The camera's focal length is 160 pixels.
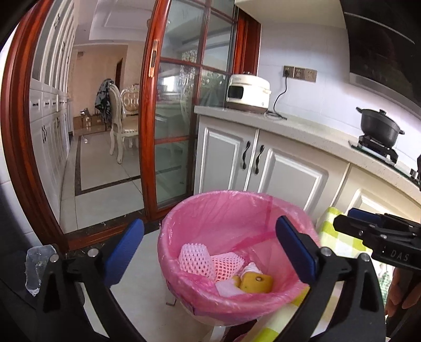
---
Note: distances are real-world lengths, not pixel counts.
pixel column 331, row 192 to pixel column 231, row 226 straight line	15.5 inches
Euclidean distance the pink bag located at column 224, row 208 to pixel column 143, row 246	32.5 inches
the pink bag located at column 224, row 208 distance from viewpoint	13.3 inches
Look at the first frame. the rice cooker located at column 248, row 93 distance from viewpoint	32.1 inches
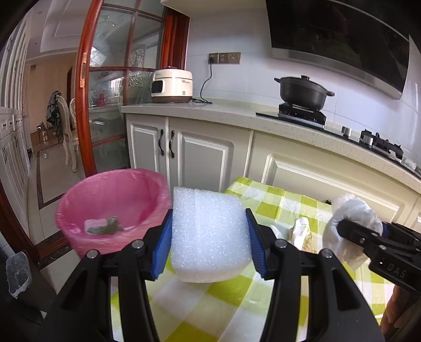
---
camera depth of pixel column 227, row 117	19.9 inches
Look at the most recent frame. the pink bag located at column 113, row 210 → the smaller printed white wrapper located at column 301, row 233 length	17.9 inches
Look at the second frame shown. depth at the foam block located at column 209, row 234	3.9 inches
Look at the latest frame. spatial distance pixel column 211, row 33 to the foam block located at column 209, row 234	54.7 inches
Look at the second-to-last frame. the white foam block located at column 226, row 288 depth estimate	9.8 inches
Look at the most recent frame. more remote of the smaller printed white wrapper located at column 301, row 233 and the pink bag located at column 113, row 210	the pink bag
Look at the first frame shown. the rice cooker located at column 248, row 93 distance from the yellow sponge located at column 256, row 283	34.4 inches
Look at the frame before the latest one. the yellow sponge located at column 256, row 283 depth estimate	10.7 inches
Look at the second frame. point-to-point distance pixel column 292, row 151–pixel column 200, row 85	38.1 inches
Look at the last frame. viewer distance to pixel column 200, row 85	44.6 inches
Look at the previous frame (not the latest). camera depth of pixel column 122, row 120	69.8 inches
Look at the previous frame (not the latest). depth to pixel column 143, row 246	35.5 inches
